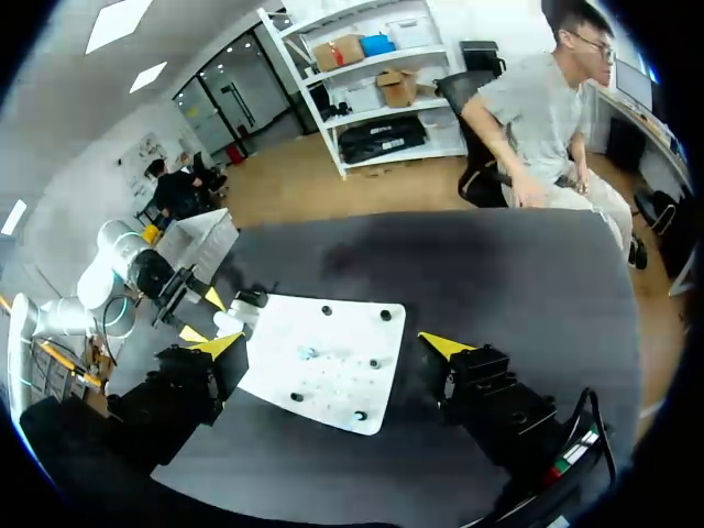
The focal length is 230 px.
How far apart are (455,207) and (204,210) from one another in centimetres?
243.9

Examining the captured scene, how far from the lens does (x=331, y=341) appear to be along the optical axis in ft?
0.91

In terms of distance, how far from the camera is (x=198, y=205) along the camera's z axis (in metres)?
2.20

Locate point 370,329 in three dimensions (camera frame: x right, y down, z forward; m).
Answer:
(0.037, 0.088, 0.269)

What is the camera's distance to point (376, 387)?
0.22 meters

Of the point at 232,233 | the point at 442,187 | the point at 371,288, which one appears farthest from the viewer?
the point at 442,187

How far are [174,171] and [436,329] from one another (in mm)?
4964

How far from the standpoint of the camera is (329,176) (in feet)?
7.32

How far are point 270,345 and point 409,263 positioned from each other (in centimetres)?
22.9

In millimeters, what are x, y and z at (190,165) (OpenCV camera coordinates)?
(-2596, -1595, 3253)

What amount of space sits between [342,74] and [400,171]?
1009mm

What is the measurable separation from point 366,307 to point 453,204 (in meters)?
1.38

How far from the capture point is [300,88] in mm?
1457

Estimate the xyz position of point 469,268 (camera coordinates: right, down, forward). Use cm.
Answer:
(17.1, 1.6, 27.3)

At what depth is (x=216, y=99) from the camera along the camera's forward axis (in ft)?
10.59

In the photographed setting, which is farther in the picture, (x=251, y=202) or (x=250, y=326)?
(x=251, y=202)

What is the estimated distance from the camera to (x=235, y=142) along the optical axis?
154.68 inches

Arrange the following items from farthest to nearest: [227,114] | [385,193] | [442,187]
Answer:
[227,114] → [385,193] → [442,187]

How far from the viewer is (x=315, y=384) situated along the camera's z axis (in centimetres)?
24.6

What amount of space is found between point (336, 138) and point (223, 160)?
11.684 feet

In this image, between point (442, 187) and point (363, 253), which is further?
point (442, 187)

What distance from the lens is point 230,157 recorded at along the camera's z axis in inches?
161.49
